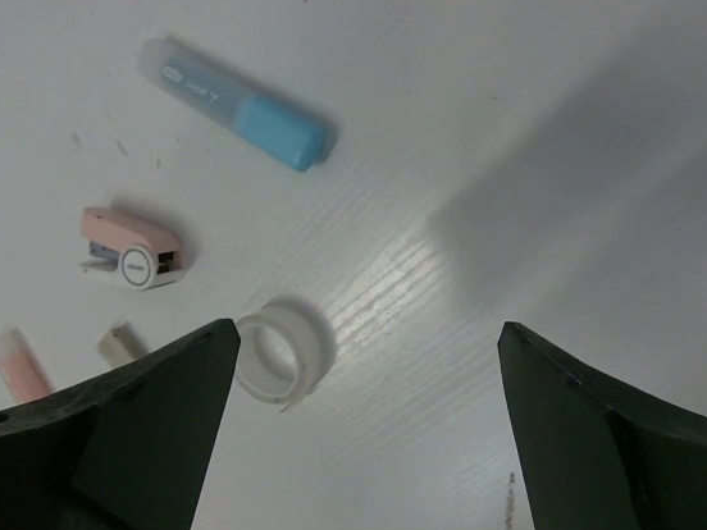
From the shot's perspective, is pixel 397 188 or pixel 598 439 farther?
pixel 397 188

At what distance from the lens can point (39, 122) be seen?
33.2 centimetres

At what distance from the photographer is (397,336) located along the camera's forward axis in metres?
0.259

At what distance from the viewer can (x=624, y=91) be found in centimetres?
19.9

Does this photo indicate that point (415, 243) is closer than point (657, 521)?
No

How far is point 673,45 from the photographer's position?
0.622ft

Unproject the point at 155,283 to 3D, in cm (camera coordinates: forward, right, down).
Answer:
(29.0, -11.1, 1.0)

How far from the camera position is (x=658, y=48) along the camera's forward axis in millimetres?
191

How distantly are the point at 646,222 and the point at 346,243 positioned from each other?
5.50 inches

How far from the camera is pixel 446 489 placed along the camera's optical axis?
0.265 meters

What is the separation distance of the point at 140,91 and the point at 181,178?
56mm

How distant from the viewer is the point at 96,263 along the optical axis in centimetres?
30.8

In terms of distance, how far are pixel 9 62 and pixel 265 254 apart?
0.711 ft

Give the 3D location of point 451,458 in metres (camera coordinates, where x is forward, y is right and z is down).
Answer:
(0.261, 0.052, 0.102)

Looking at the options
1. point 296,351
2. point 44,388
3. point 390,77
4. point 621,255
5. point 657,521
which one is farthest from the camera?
point 44,388

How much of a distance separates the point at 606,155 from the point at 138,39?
256 millimetres

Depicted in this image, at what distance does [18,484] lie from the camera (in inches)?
2.55

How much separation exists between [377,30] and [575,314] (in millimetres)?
161

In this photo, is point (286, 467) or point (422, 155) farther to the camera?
point (286, 467)

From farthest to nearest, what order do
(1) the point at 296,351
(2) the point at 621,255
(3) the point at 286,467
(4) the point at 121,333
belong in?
(4) the point at 121,333
(3) the point at 286,467
(1) the point at 296,351
(2) the point at 621,255

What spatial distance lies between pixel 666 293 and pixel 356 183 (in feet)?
0.493

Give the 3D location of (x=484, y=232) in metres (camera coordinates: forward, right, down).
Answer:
(0.232, 0.062, -0.015)

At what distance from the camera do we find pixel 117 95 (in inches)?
11.94
